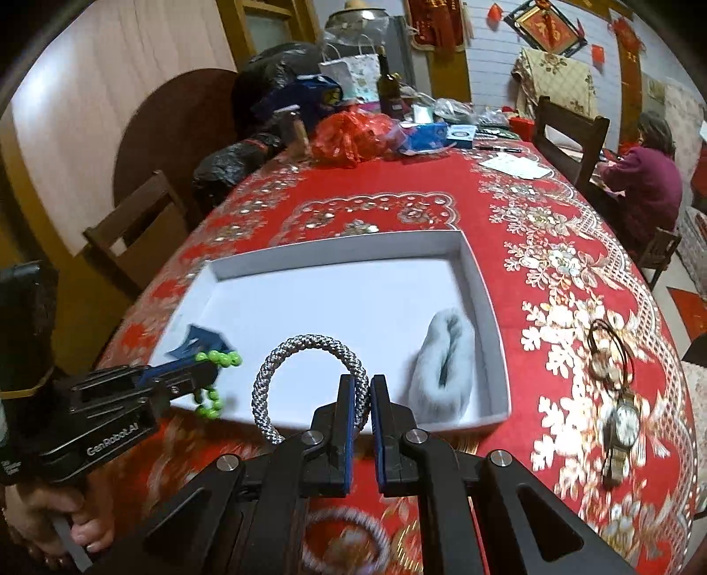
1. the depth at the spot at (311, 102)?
64.4 centimeters.
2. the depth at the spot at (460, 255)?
28.5 centimeters.
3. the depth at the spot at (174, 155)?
77.1 centimeters.
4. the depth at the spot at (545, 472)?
13.5 centimeters.
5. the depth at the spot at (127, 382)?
14.4 centimeters.
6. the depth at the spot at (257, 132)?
94.4 centimeters.
